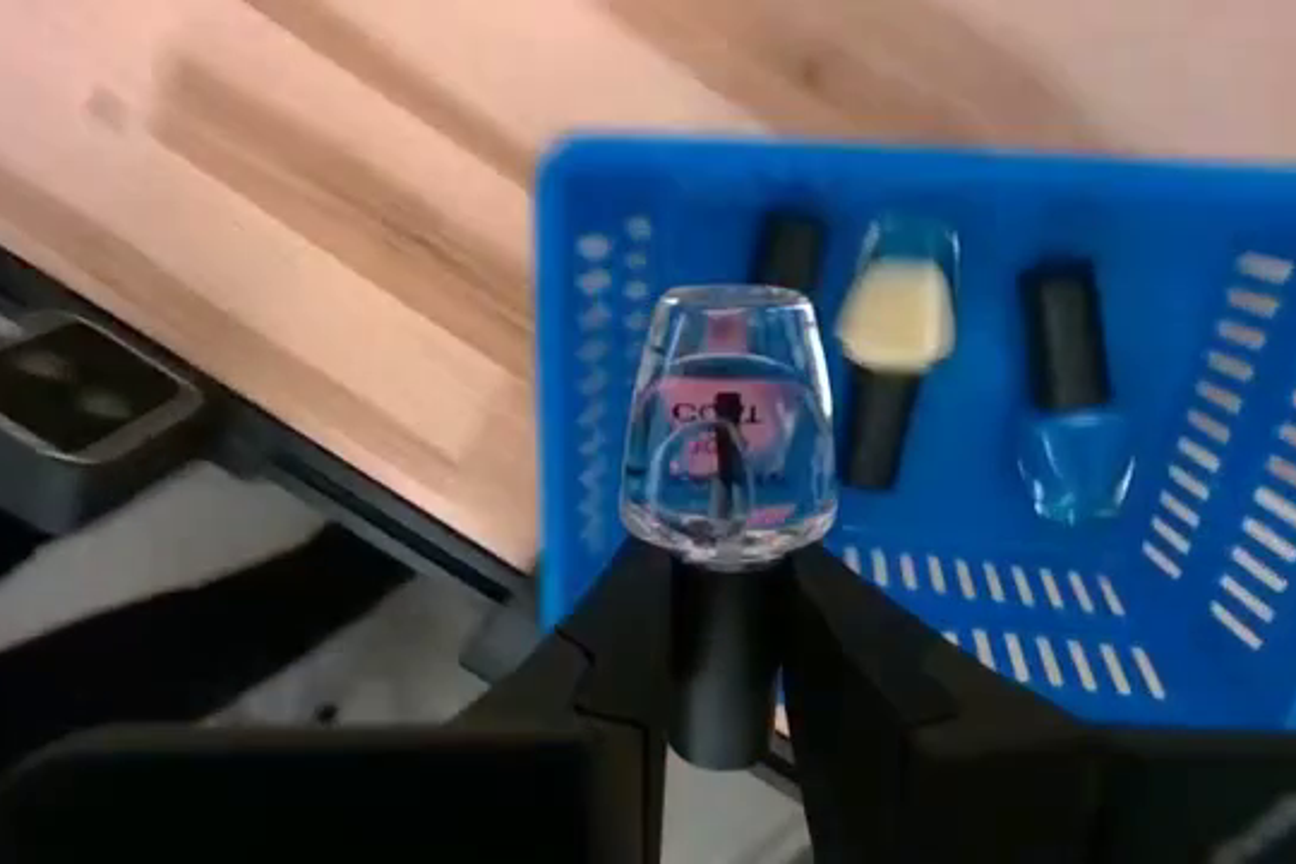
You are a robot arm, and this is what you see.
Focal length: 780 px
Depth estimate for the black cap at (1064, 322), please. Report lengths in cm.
about 16.7 centimeters

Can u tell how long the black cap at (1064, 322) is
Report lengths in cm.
about 3.3 centimeters

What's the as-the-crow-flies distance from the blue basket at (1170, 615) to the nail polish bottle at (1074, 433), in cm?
about 4.9 centimeters

